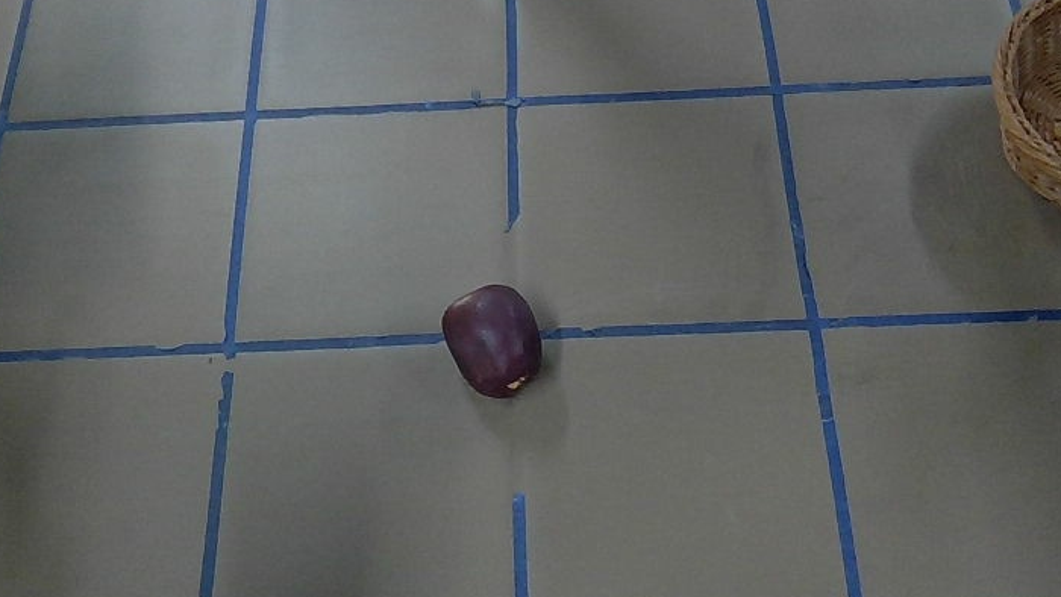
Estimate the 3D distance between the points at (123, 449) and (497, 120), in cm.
43.9
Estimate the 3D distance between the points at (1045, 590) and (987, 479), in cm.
8.9
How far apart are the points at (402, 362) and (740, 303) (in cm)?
28.7
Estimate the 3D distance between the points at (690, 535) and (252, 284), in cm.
42.4
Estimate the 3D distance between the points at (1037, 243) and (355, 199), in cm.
58.8
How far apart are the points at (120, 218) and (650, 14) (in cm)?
53.2
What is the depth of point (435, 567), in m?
0.81
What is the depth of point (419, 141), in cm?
96.9
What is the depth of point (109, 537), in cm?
83.2
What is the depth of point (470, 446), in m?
0.85
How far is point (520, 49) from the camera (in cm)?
100.3
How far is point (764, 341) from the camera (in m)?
0.87
